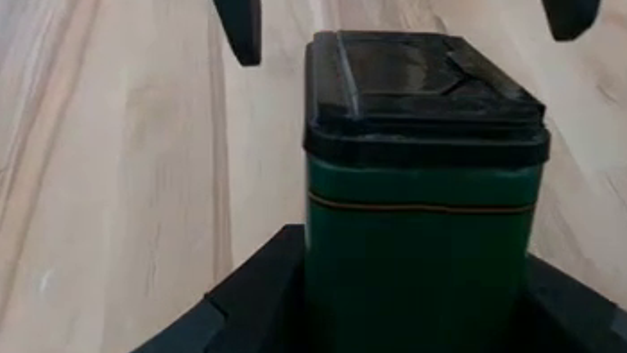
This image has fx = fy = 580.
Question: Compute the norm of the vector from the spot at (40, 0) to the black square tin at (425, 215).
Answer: About 11.9 inches.

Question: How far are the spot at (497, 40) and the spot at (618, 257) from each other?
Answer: About 4.5 inches.

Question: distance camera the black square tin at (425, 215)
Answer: About 2.8 inches.

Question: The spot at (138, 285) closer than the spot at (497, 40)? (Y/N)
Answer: Y.

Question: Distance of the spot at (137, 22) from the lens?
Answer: About 11.5 inches.

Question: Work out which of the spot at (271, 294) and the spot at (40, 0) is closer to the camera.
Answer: The spot at (271, 294).

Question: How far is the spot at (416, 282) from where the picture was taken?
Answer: About 2.9 inches.

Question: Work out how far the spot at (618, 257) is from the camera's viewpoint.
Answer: About 7.6 inches.

